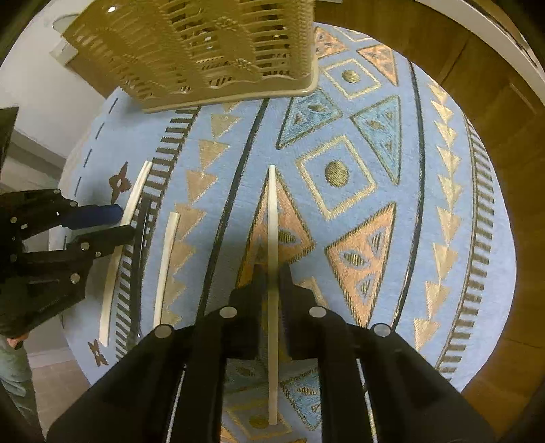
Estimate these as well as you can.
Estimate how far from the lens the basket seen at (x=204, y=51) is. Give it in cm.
Approx. 10.3 cm.
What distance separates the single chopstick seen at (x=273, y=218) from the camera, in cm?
Approx. 13.7 cm.
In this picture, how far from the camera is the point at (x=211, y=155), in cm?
Approx. 15.2 cm.
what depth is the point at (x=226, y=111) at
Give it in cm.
Approx. 15.7 cm.
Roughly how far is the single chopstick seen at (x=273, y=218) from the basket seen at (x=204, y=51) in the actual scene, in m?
Approx. 0.128 m.
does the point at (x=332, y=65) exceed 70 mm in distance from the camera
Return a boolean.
True
